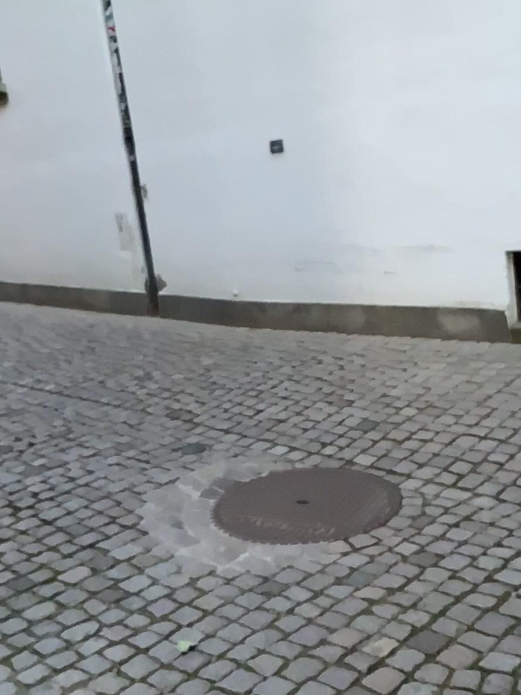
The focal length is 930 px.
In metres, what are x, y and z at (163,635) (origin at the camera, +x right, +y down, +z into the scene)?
(-0.28, 0.82, 2.74)

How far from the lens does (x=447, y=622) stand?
264cm

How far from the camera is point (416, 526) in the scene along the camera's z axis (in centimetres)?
330

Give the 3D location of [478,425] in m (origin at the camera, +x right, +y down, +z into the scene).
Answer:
(0.96, 0.34, 4.12)

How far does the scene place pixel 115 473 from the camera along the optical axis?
13.4ft

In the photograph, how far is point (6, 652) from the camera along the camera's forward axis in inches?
107

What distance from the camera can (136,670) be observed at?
2577 mm

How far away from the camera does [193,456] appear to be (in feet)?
13.8

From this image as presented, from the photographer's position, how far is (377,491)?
12.0 ft

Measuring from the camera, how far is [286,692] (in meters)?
2.40

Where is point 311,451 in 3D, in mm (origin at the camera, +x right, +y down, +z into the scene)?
(227, 453, 4136)

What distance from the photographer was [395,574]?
2.96 m
